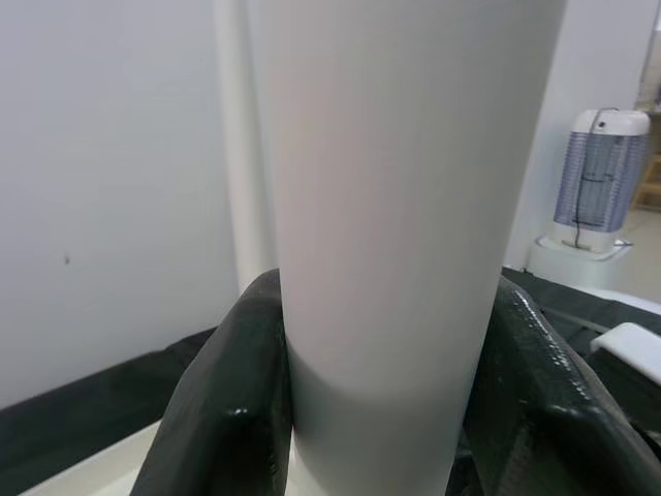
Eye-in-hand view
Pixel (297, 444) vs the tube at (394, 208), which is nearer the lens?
tube at (394, 208)
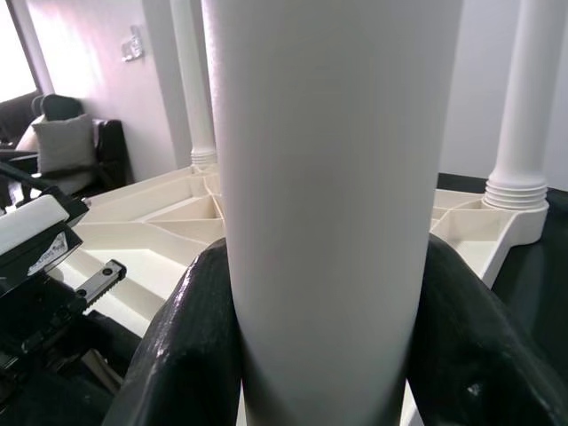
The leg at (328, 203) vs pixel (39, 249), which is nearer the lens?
leg at (328, 203)
